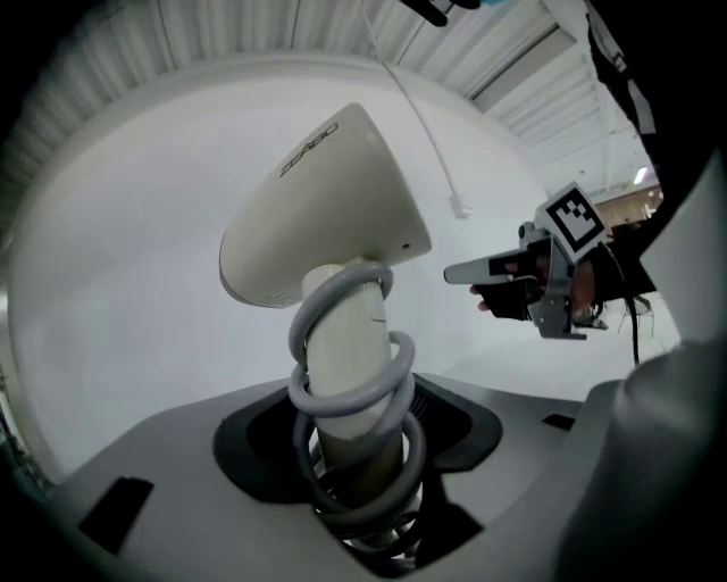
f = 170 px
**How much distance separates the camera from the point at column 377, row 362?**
~3.2 in

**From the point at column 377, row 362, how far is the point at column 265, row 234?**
~3.8 in

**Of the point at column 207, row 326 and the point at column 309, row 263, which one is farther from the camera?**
the point at column 207, row 326

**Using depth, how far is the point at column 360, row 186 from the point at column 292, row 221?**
~1.6 in

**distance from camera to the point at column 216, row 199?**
~13.0 in

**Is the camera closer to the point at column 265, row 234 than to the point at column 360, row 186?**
no

